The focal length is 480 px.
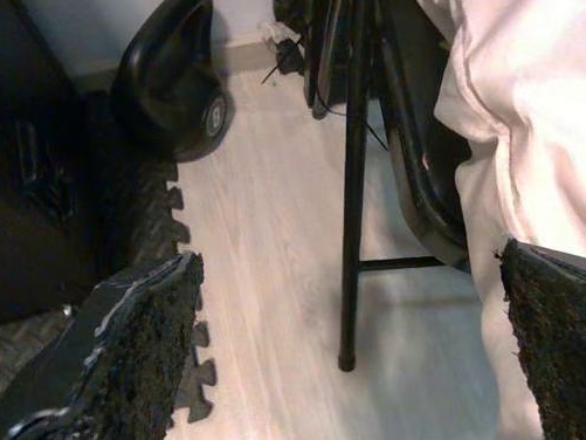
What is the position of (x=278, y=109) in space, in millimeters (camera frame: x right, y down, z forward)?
(-26, -212, 917)

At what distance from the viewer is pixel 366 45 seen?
0.450m

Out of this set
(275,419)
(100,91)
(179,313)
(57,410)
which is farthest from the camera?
(100,91)

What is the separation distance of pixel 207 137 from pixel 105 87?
0.226 m

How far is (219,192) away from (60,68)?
33.1 centimetres

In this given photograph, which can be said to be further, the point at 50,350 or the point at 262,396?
the point at 262,396

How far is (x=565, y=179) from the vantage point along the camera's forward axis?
19.3 cm

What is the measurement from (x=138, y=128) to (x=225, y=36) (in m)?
0.232

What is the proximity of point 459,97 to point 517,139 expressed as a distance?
0.058 metres

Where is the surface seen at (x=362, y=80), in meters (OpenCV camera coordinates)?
(0.070, -0.141, 0.479)

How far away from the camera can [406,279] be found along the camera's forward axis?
801 millimetres

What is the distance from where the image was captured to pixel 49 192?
0.593 meters

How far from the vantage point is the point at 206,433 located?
67.8 centimetres

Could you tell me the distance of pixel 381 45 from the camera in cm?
42.6

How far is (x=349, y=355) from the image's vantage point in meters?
0.707

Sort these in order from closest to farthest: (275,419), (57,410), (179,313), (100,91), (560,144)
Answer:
(57,410) → (179,313) → (560,144) → (275,419) → (100,91)

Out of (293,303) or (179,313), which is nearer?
(179,313)

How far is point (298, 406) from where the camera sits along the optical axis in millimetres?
691

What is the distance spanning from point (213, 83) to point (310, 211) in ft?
0.905

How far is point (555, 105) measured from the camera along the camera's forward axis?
20.3cm

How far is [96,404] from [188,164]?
84.7cm

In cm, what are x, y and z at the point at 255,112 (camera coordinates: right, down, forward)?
(-7.1, -20.5, 91.6)

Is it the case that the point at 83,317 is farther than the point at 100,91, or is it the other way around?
the point at 100,91
